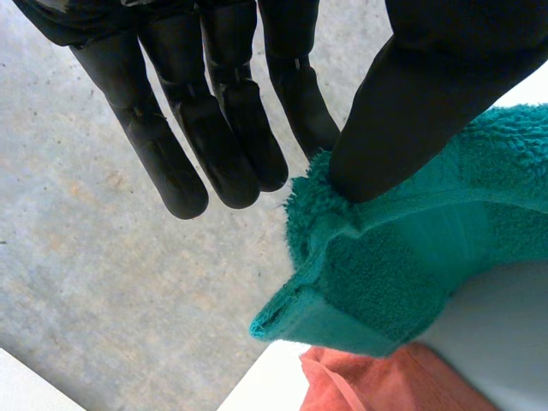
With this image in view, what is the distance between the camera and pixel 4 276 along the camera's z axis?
0.555m

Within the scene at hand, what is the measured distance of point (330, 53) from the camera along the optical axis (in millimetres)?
683

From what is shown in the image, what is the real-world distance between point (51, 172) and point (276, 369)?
19.79 inches

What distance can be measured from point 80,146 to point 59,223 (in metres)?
0.139

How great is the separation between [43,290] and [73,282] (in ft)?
0.158

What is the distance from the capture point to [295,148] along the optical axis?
2.170 ft

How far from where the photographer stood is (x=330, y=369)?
1.071 ft

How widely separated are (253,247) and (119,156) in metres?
0.291

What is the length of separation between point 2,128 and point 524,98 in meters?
0.837

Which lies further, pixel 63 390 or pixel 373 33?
pixel 373 33

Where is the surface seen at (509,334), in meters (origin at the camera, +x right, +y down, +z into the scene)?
(0.176, 0.095, 0.250)

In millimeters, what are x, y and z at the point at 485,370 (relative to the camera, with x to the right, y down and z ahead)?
(157, 121, 247)

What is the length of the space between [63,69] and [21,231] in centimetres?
28.9

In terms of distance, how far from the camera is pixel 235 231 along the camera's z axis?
2.072 ft

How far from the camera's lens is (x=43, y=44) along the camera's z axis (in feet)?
1.902

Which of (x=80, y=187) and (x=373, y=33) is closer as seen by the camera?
(x=80, y=187)

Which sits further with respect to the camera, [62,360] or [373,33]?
[373,33]

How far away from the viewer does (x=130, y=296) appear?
23.28 inches

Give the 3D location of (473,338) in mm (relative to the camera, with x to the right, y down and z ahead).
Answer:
(161, 105, 269)

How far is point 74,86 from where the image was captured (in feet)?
1.926

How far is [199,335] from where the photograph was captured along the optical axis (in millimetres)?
611
